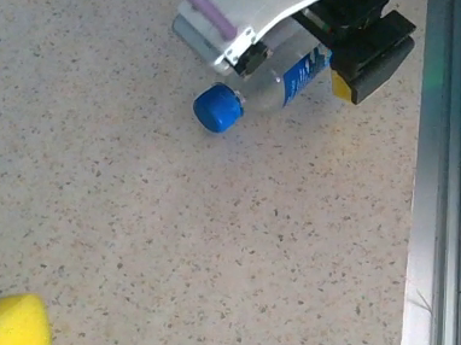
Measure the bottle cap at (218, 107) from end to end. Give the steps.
True span ≈ 3.2 cm
Endpoints: (200, 122), (236, 95)
Span in the image = √((236 − 200)² + (122 − 95)²) = 45 px
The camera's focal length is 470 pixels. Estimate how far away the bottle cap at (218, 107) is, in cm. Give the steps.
Depth = focal length × true span ÷ span in the image = 470 × 3.2 ÷ 45 = 33.4 cm
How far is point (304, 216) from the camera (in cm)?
33.4
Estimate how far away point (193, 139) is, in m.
0.36
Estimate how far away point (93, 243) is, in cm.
31.1
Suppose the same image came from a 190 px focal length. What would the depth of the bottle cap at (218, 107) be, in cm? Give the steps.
Depth = focal length × true span ÷ span in the image = 190 × 3.2 ÷ 45 = 13.5 cm
